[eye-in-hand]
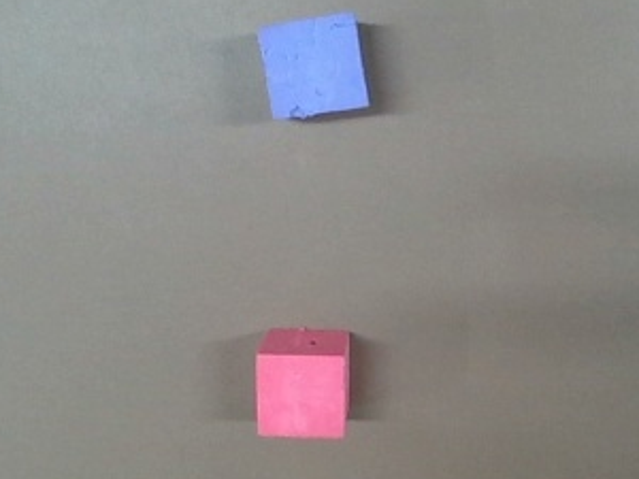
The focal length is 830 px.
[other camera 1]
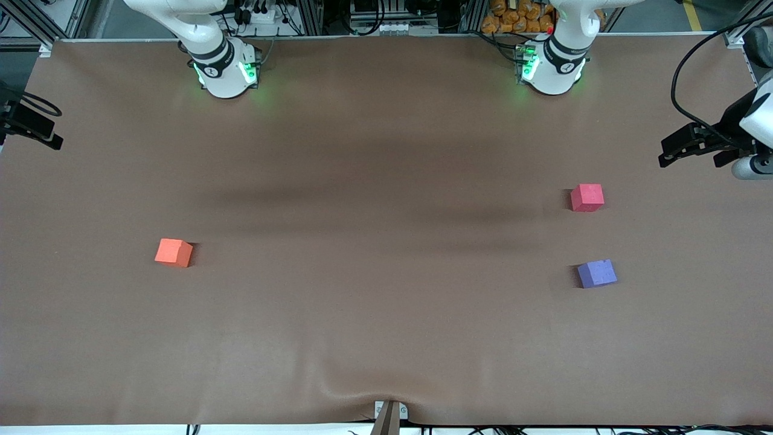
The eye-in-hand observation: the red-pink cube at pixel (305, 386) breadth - 2.6 inches
